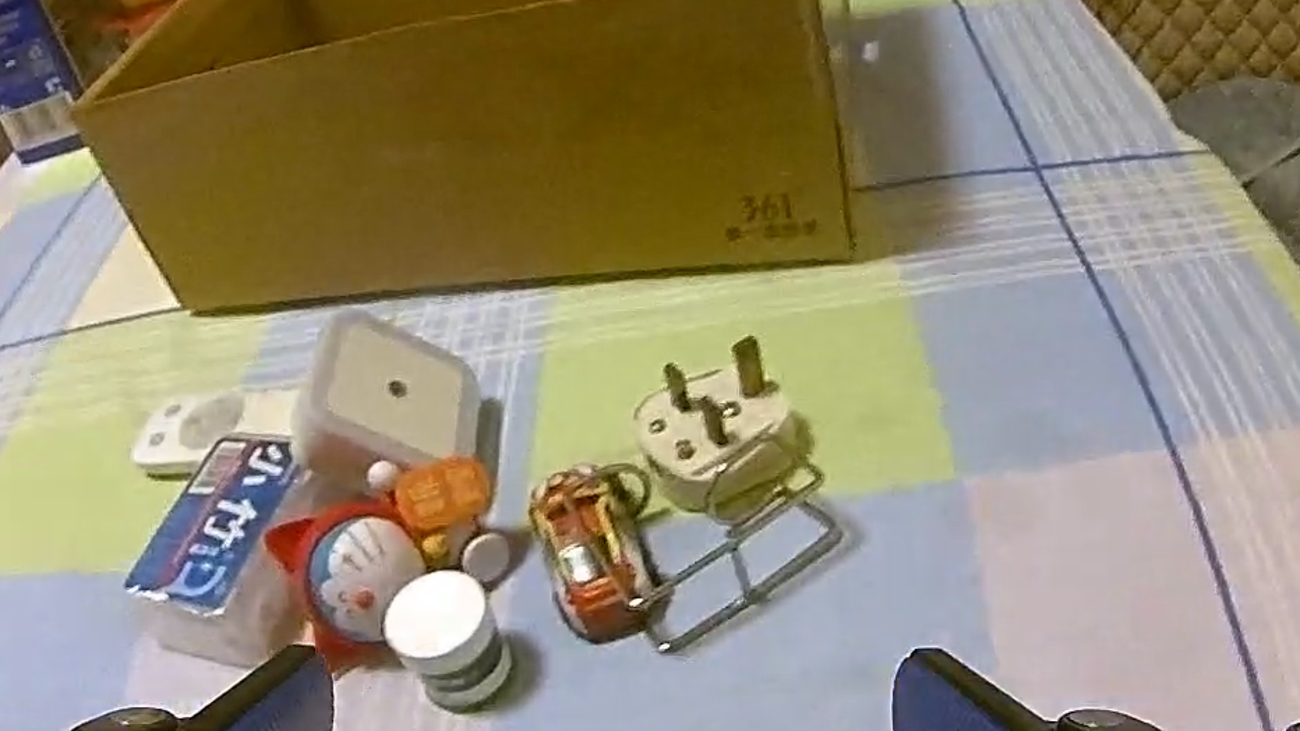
Two boxes are each made to snugly fit one item, the toy car or the cardboard box @ [543, 67]. Which box is made for the cardboard box @ [543, 67], the smaller box or the bigger box? Format: JSON
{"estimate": "the bigger box"}
Should I tell someone to clear more table space for the toy car than for the cardboard box @ [543, 67]? Format: JSON
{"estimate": "no"}
